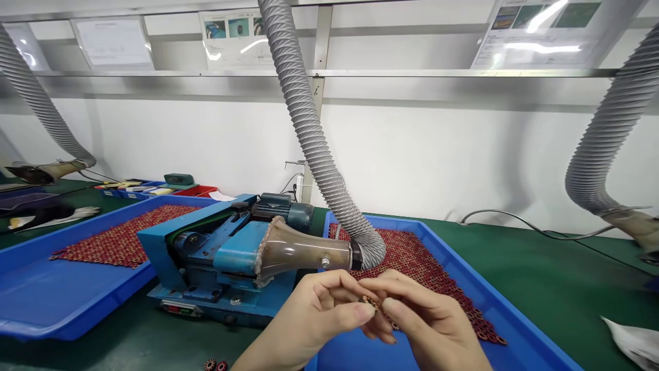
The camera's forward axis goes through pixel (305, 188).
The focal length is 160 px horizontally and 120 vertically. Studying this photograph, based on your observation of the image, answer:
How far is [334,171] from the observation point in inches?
15.47

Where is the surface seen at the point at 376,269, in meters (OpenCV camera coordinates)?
(0.199, 0.304, 0.454)

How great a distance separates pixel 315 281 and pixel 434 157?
820mm

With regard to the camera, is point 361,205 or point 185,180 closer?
point 361,205

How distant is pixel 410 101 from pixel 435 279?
793mm

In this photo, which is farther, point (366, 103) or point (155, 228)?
point (366, 103)

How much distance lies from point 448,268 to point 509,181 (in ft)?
2.198

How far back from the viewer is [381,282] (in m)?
0.145

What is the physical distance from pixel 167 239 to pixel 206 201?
1.870 ft

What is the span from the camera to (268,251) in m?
0.292

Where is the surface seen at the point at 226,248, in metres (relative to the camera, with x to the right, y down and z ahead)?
(-0.139, 0.142, 0.282)

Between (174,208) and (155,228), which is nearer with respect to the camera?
(155,228)

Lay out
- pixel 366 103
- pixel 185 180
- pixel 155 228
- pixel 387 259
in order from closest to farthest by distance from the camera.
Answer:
pixel 155 228
pixel 387 259
pixel 366 103
pixel 185 180

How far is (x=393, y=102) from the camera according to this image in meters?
0.626

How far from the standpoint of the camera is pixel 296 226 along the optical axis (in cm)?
49.2

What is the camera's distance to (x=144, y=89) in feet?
2.390

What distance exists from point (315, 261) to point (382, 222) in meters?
0.461

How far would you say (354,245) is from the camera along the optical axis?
33.1 cm

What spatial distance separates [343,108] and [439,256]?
77.0 centimetres

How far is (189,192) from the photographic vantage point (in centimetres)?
92.1

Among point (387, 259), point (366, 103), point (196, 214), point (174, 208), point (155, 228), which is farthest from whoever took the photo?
point (174, 208)

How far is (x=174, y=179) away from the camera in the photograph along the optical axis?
0.961m

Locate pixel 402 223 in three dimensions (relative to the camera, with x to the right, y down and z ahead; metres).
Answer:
(0.388, 0.191, 0.644)
